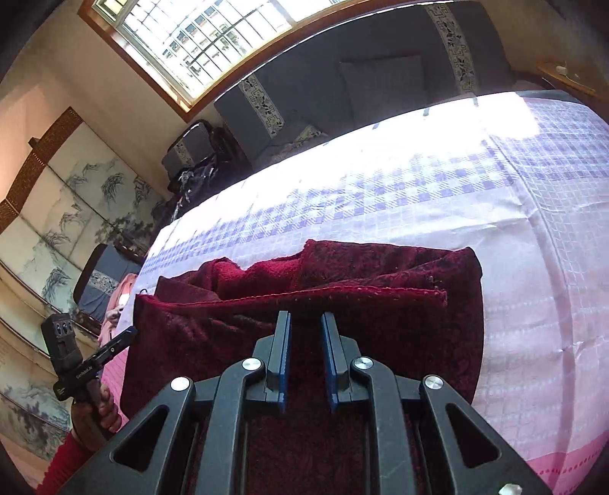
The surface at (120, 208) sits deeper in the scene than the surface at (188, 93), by 24.6 cm.
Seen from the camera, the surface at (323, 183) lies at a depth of 32.5 cm.
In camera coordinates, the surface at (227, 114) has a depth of 109.4 cm.
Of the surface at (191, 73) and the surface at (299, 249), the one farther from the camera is the surface at (191, 73).
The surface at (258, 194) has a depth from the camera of 42.3 cm.
